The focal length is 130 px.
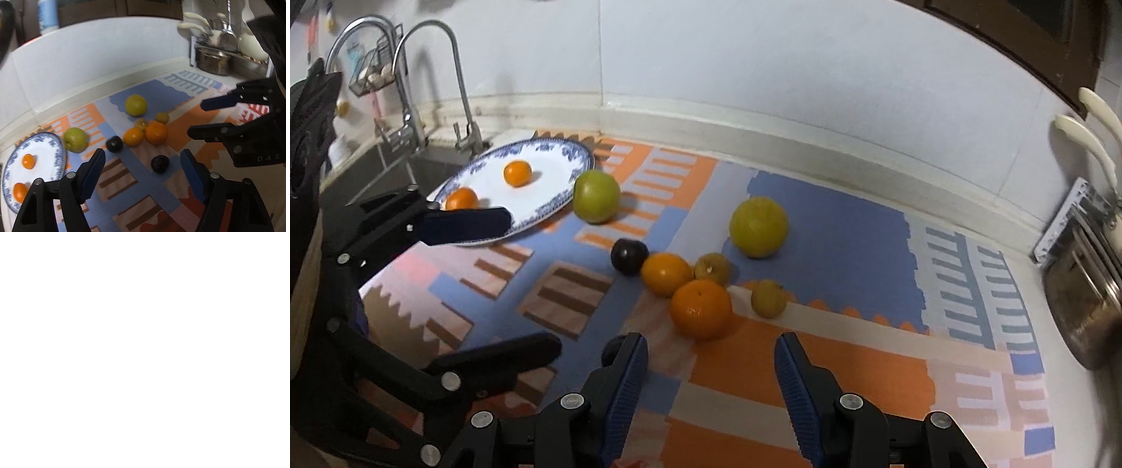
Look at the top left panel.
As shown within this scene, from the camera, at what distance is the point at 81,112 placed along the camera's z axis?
32.0 centimetres

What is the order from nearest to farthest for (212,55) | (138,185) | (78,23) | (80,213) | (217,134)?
1. (80,213)
2. (217,134)
3. (138,185)
4. (78,23)
5. (212,55)

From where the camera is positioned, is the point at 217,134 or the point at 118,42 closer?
the point at 217,134

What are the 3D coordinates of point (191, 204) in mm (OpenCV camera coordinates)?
(65, 118, 127)

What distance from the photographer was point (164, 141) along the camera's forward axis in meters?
0.22

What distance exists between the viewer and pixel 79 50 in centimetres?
28.9

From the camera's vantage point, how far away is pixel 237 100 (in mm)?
125

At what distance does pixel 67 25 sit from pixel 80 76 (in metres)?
0.19

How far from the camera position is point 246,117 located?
0.25m

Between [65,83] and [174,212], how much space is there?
1.289 feet

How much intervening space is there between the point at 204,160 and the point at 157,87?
0.29 metres

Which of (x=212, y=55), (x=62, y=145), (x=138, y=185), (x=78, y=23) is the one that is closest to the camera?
(x=138, y=185)

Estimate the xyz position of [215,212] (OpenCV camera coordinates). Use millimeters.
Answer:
(34, 45, 38)

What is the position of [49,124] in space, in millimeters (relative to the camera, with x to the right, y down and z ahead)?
(-267, 23, 287)

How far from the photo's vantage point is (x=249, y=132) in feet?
0.25

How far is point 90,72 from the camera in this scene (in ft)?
1.13

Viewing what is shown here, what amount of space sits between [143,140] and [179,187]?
0.11 meters

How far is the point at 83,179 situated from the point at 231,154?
10.8 centimetres

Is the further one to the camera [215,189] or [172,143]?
[172,143]

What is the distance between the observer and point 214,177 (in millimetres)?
64

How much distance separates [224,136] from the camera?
9.1cm

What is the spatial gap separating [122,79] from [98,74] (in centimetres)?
8.8

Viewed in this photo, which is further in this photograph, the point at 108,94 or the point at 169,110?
the point at 108,94
